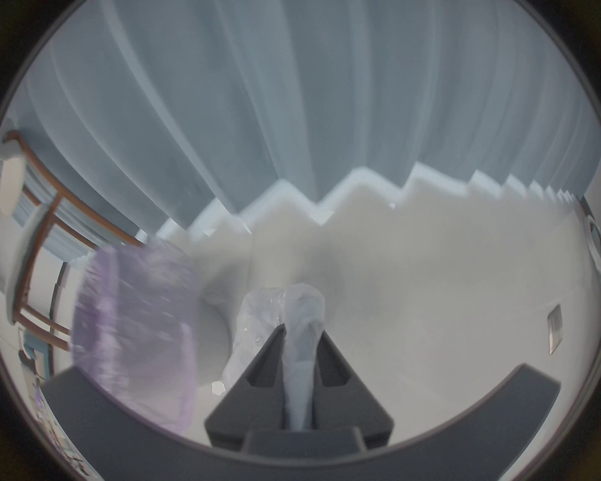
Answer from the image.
What depth does the camera see point (308, 277) at?
a: 54.1 inches
b: 5.6 inches
c: 11.9 inches
d: 25.4 inches
c
What depth does the camera see point (433, 278) at?
a: 16.4 inches
b: 9.3 inches
c: 5.2 inches
b
What depth does the camera see point (228, 261) at?
a: 14.4 inches
b: 7.7 inches
a
What depth does the camera see point (446, 241) at?
a: 10.0 inches
b: 5.5 inches
c: 33.2 inches
d: 18.2 inches
a
What depth does the camera see point (297, 205) at?
a: 15.3 inches
b: 39.8 inches
c: 64.2 inches
d: 24.7 inches
a
